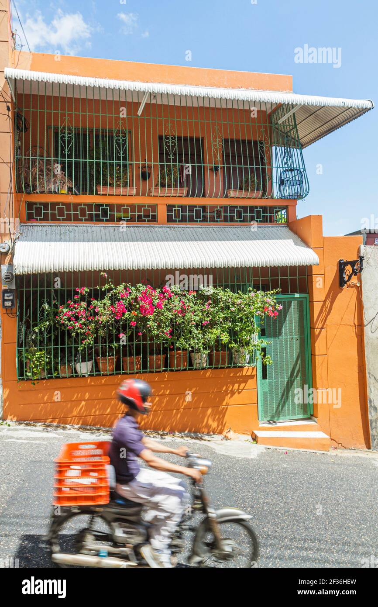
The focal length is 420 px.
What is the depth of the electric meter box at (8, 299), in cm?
696.5
